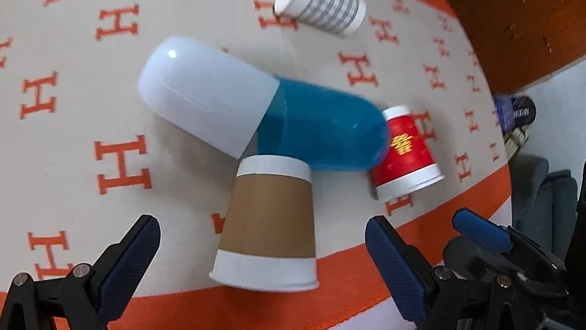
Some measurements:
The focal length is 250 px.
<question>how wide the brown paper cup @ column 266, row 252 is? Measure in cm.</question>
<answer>The estimated width of the brown paper cup @ column 266, row 252 is 5.7 centimetres.</answer>
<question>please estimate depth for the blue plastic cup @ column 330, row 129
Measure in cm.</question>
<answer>Measured from the camera, the blue plastic cup @ column 330, row 129 is 17.0 centimetres away.</answer>
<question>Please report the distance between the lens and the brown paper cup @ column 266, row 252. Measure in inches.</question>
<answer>Relative to the camera, the brown paper cup @ column 266, row 252 sits at a depth of 5.3 inches.</answer>
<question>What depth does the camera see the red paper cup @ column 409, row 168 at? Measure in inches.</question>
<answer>The z-distance from the camera to the red paper cup @ column 409, row 168 is 7.3 inches.</answer>
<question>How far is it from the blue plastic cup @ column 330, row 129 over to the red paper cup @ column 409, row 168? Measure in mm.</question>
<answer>As the crow flies, the blue plastic cup @ column 330, row 129 to the red paper cup @ column 409, row 168 is 84 millimetres.</answer>
